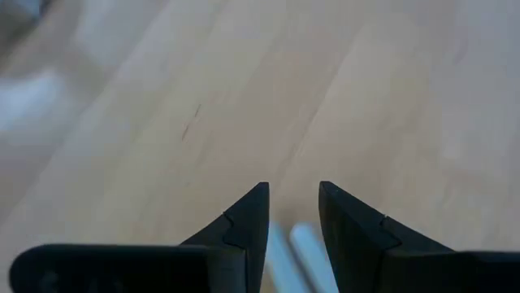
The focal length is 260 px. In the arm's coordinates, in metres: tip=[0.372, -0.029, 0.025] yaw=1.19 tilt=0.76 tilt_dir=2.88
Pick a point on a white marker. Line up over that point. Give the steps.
White marker: at (313, 256)
Spot straight below the gripper: (288, 207)
Error right in the image: about 0.010 m
Error up in the image: about -0.023 m
Image right, in the arm's axes = (cos(yaw), sin(yaw)) = (cos(1.19), sin(1.19)) = (0.372, 0.928)
Image up, in the arm's axes = (-sin(yaw), cos(yaw)) = (-0.928, 0.372)
Move = error right * image right + error up * image up = 0.010 * (0.372, 0.928) + (-0.023) * (-0.928, 0.372) = (0.025, 0.001) m
Target = tip + move = (0.372, -0.029) + (0.025, 0.001) = (0.397, -0.028) m
Distance to move = sqrt(0.025^2 + 0.001^2) = 0.025 m
Lined up before moving (within 0.02 m)? 0.025 >= 0.02, so no
